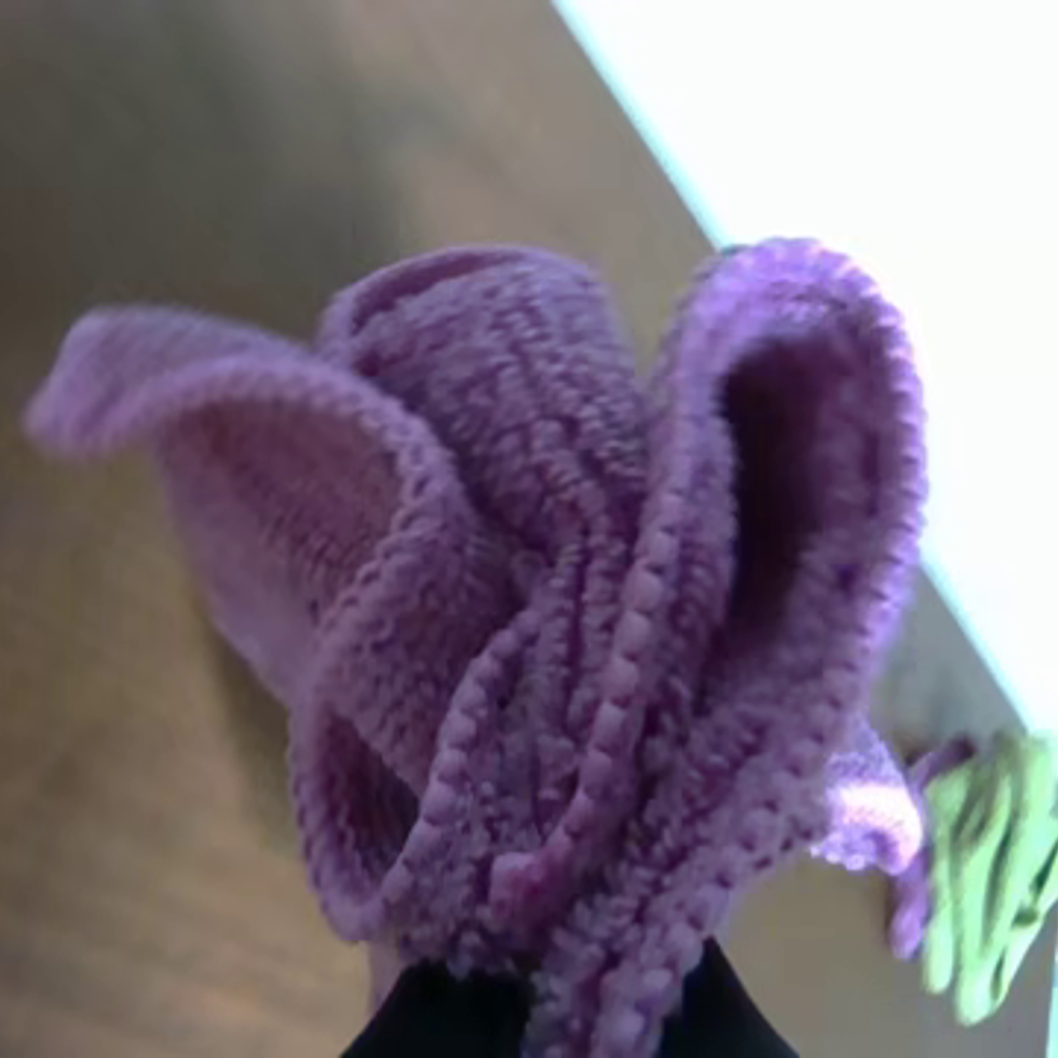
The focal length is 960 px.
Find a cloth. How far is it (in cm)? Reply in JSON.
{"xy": [1015, 847], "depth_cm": 55.2}
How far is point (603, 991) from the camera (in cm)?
6.3
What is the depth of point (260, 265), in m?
0.23
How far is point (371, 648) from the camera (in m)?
0.09
